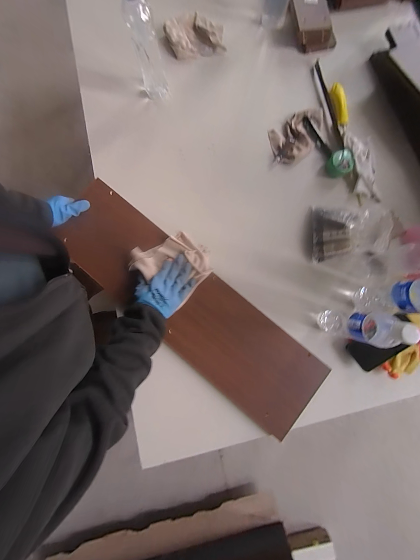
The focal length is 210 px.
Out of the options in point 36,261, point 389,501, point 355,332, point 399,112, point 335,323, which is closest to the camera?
point 36,261

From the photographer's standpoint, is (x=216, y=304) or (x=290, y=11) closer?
(x=216, y=304)

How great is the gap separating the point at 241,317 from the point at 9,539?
439mm

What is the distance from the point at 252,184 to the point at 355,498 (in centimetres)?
184.2

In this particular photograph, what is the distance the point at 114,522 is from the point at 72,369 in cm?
167.1

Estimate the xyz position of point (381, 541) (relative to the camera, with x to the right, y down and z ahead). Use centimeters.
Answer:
(91.3, 139.0, 110.4)

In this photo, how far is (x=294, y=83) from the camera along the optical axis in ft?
2.056

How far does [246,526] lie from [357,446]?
0.844m

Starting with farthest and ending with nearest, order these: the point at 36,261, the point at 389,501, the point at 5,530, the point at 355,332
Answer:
the point at 389,501 → the point at 355,332 → the point at 36,261 → the point at 5,530

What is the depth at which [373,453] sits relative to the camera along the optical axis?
1.319m

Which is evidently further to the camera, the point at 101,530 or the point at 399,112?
the point at 101,530

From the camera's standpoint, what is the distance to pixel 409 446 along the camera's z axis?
4.087 ft

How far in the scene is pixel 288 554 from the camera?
1.076 metres

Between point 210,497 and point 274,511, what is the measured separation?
0.362 m

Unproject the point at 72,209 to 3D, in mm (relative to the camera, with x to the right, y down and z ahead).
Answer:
(-359, -185, 552)

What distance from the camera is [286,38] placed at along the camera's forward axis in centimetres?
64.0

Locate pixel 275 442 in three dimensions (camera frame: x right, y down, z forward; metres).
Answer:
(0.438, 1.080, 1.394)

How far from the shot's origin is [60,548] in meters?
1.226

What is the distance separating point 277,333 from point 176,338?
25.5 centimetres

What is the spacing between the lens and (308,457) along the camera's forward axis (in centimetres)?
136.2

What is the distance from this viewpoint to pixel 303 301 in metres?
0.549

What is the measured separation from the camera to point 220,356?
1.677ft

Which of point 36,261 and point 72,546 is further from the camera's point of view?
point 72,546
